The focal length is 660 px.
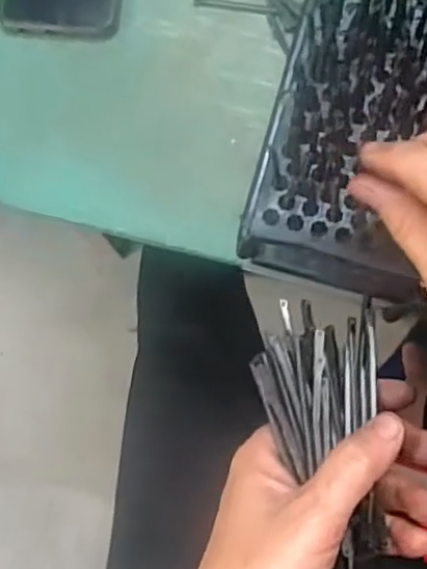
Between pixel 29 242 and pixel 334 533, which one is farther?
pixel 29 242

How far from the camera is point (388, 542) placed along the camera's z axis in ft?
0.935

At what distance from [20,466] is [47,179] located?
0.673 meters

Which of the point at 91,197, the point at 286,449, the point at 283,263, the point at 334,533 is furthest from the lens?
the point at 91,197

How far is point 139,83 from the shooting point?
1.385 feet

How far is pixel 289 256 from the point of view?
0.348 m

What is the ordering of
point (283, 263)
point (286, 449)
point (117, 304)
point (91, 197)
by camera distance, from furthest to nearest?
point (117, 304) > point (91, 197) > point (283, 263) > point (286, 449)

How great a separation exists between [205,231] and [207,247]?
11 mm

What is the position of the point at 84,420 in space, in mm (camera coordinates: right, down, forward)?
(-184, 193, 978)

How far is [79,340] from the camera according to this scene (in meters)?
0.996

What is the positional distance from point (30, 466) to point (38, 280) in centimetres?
26.7

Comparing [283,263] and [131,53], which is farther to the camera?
[131,53]

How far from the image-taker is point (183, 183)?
0.409 metres

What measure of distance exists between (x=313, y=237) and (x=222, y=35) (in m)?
0.188

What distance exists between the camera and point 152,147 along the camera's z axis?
0.415 m

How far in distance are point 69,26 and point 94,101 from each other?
5.3 centimetres

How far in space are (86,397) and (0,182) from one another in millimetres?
622

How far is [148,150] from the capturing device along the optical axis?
0.415 m

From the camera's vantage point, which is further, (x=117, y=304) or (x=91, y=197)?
(x=117, y=304)

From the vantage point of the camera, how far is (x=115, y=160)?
1.357 feet

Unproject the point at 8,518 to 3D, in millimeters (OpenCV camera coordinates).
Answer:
(-280, 321, 952)

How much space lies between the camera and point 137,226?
401mm

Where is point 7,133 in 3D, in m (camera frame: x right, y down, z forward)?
(-0.128, -0.095, 0.416)
